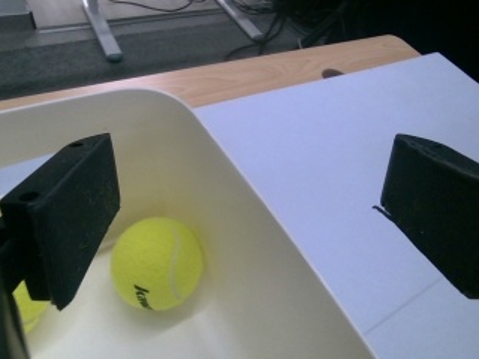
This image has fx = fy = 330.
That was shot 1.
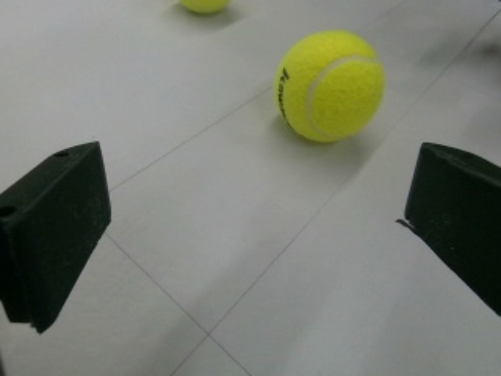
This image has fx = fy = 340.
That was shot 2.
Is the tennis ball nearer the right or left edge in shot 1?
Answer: Left
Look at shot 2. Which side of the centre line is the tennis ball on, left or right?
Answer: Right
